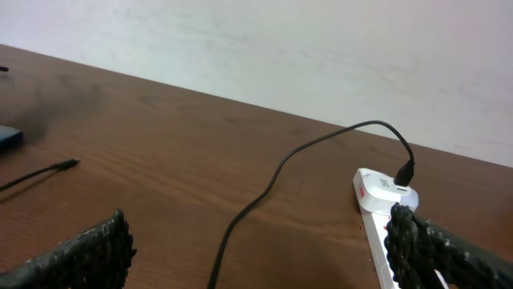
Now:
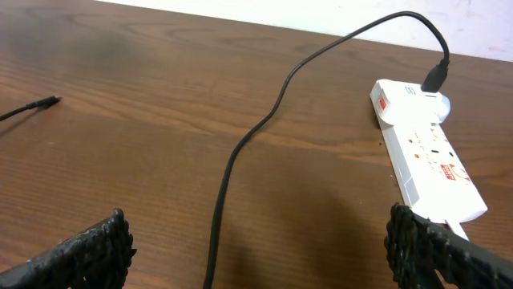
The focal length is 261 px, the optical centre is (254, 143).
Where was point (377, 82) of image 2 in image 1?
[359, 170]
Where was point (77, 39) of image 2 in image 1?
[99, 107]
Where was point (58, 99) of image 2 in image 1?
[77, 162]
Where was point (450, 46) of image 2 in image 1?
[422, 140]
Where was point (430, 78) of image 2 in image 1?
[400, 174]
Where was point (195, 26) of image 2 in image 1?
[203, 104]
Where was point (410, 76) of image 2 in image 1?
[388, 166]
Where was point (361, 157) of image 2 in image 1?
[343, 240]
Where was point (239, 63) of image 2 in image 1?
[239, 141]
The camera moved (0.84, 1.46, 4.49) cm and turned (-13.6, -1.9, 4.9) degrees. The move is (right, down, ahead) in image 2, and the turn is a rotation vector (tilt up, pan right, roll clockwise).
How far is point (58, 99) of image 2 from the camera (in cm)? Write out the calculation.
Same point in image 1: (77, 162)
Lens distortion: small
Corrected for the turn = (77, 162) rotated by (13.6, 1.9, -4.9) degrees = (88, 115)
Parallax in x = 88 - 58 = 30 px
Pixels from centre = 88 - 254 = -166 px
Depth = (focal length * move right - pixels from centre * move ahead) / parallax = (261 * 0.84 - (-166) * 4.49) / 30 = (219.24 - (-745.34)) / 30 = 964.58 / 30 = 32.2 cm
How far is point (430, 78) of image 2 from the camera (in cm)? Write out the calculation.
Same point in image 1: (400, 174)
Lens distortion: small
Corrected for the turn = (400, 174) rotated by (13.6, 1.9, -4.9) degrees = (412, 98)
Parallax in y = 98 - 78 = 20 px
Pixels from centre = 98 - 143 = -45 px
Depth = (focal length * move down - pixels from centre * move ahead) / parallax = (261 * 1.46 - (-45) * 4.49) / 20 = (381.06 - (-202.05)) / 20 = 583.11 / 20 = 29.2 cm
